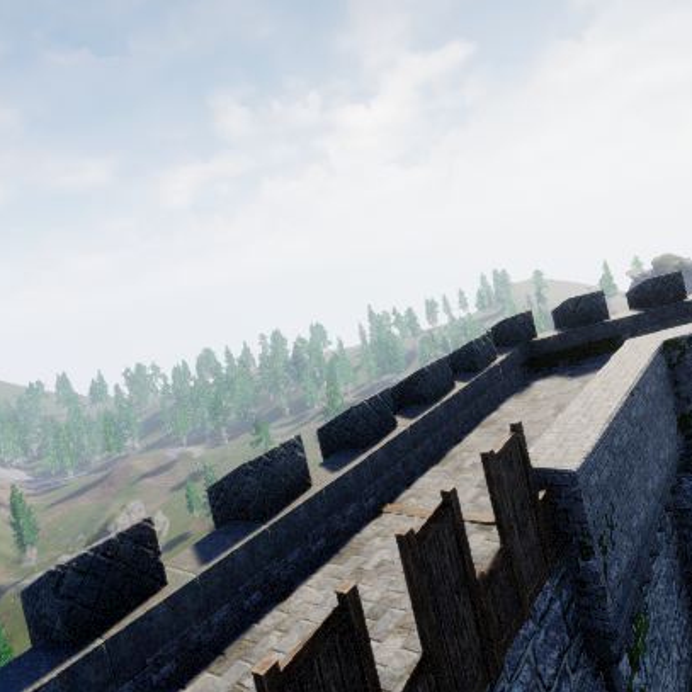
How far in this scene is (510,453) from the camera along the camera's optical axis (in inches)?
302

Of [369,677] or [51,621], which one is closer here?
[369,677]

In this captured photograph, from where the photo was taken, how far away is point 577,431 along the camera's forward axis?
9.69m

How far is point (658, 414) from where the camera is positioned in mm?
12779

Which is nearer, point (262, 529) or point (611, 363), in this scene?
point (262, 529)

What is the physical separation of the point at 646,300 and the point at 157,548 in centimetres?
1793

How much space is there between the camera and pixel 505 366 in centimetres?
1661

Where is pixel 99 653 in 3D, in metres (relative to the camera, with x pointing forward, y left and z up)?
(6.78, 2.85, -3.52)

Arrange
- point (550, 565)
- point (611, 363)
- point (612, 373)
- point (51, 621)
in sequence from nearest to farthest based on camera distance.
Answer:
1. point (51, 621)
2. point (550, 565)
3. point (612, 373)
4. point (611, 363)

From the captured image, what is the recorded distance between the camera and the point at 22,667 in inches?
264

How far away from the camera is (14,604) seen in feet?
240

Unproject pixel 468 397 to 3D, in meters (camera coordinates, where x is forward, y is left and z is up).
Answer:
(14.50, -3.23, -1.27)

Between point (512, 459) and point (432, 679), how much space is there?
297 centimetres

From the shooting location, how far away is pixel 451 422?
13.7 meters

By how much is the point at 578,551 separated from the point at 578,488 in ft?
3.34

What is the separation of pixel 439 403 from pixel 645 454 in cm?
441

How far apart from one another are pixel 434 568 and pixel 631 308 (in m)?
17.5

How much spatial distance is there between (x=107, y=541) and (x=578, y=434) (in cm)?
744

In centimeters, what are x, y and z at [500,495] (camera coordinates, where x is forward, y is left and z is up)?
(716, -198, -186)

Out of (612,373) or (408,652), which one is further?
(612,373)

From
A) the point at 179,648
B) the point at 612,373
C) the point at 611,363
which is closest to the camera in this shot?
the point at 179,648

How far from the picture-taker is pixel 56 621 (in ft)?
22.5

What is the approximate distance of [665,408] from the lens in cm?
1340
